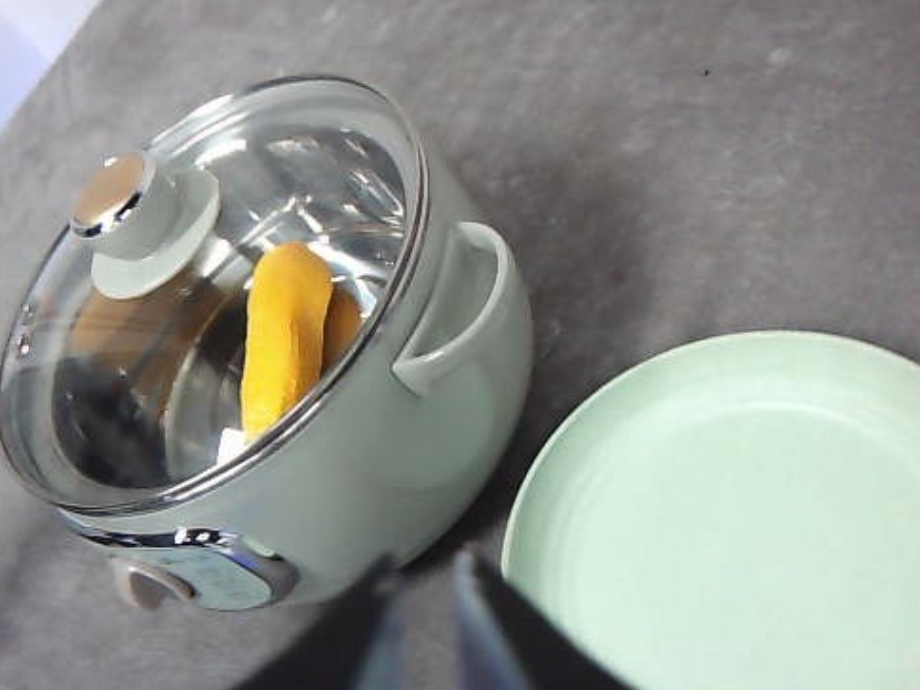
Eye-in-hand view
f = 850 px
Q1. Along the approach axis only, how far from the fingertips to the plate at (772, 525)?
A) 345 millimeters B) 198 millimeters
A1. B) 198 millimeters

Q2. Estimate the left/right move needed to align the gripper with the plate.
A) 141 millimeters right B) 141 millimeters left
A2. A) 141 millimeters right

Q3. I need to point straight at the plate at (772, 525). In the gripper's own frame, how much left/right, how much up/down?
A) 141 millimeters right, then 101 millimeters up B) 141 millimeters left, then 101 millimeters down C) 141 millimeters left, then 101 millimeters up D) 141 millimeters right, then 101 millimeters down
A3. D) 141 millimeters right, then 101 millimeters down

